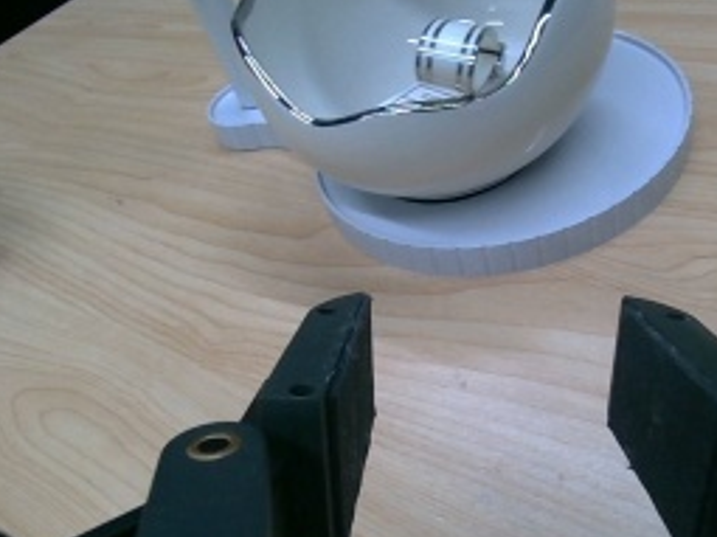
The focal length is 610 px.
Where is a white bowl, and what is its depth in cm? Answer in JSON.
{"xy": [437, 105], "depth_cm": 18.5}
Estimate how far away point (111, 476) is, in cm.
21.4
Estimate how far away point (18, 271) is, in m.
0.311
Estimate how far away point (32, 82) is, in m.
0.471
